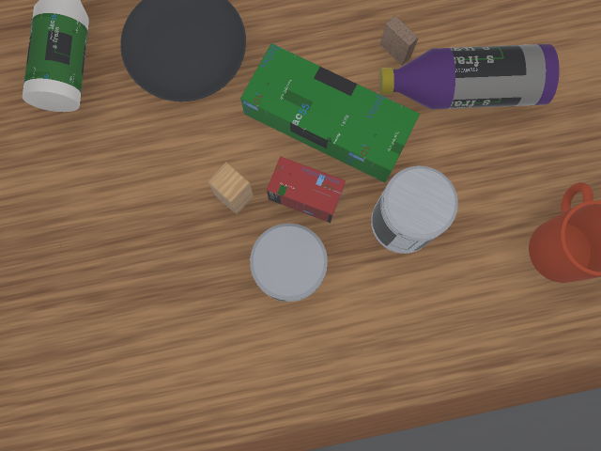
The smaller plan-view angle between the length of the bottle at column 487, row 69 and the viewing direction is 86 deg.
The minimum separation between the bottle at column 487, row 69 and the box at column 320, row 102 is 0.9cm.
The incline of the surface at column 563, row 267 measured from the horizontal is 89 deg.
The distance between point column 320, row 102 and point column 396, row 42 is 12.2cm.
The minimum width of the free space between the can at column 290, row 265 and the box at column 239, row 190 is 4.2cm.
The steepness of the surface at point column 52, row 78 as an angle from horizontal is 20 deg.
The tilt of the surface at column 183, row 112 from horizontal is 0 deg.
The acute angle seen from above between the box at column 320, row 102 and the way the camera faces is 65 deg.
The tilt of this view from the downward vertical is 11 deg.
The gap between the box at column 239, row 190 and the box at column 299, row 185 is 1.8cm.
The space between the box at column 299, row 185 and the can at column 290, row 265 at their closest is 2.0cm.
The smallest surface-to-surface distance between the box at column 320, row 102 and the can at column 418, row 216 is 1.4cm.
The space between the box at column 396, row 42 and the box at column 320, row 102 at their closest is 6.8cm.
